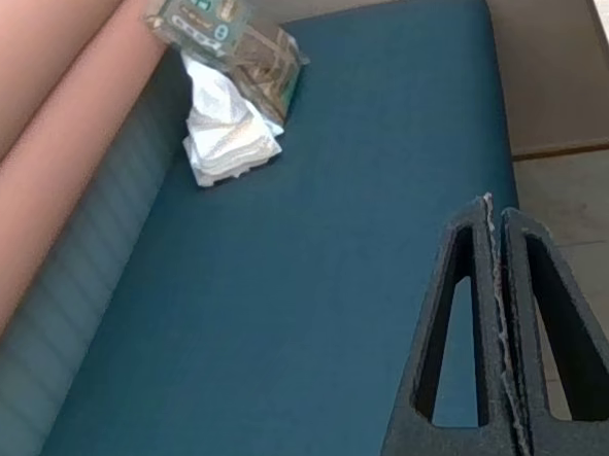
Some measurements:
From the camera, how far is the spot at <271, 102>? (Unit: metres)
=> 1.134 m
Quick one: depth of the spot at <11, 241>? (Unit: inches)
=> 29.3 in
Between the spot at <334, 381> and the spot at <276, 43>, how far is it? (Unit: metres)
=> 0.677 m
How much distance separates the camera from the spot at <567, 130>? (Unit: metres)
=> 1.598 m
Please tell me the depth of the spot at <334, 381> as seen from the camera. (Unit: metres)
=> 0.728 m
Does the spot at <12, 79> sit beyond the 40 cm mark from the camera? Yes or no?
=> yes
